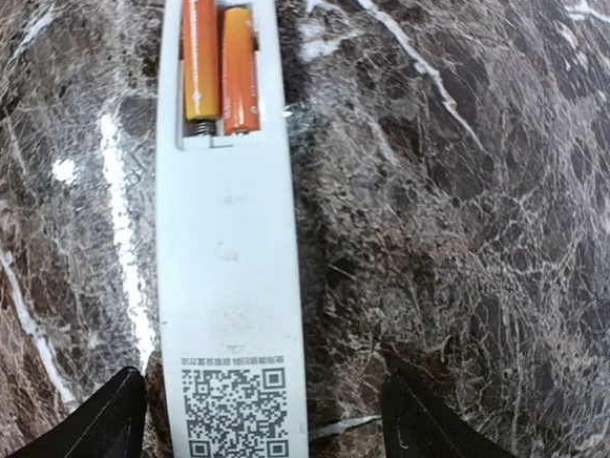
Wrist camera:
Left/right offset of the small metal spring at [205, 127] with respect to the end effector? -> Left by 1.7 centimeters.
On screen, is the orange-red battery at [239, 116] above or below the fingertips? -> Above.
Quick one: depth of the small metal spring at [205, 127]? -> 9.6 centimeters.
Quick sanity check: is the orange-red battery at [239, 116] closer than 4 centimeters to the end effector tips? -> No.
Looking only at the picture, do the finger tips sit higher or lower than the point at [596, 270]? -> Lower.
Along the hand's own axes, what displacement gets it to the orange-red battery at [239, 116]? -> Left by 0.7 centimeters, up by 6.9 centimeters and forward by 3.3 centimeters.
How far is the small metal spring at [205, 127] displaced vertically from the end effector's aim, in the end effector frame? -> Up by 6.5 centimeters.
